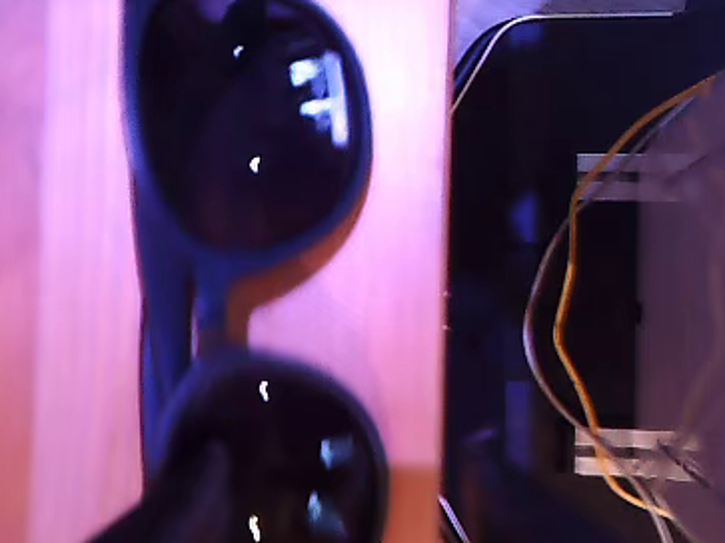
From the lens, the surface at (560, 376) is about 0.789 m away.
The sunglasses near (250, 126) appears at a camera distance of 0.178 m.
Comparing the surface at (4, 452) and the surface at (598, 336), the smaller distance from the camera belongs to the surface at (4, 452).
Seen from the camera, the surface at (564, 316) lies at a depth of 0.786 m.
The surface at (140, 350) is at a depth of 0.189 m.
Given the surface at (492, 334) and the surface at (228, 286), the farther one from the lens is the surface at (492, 334).
